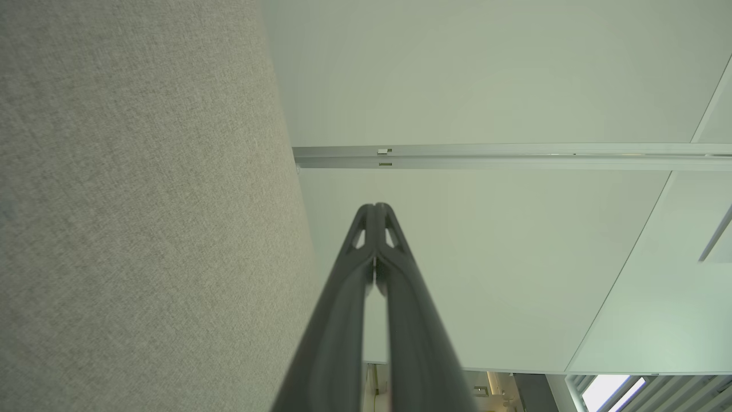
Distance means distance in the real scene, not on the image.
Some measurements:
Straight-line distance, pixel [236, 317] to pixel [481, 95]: 595 mm.
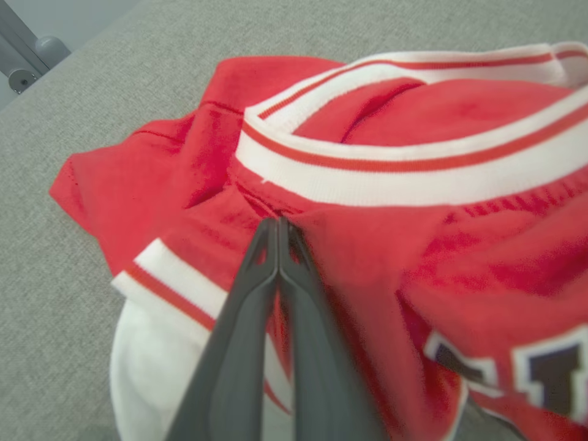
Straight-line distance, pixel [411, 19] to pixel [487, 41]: 42 mm.
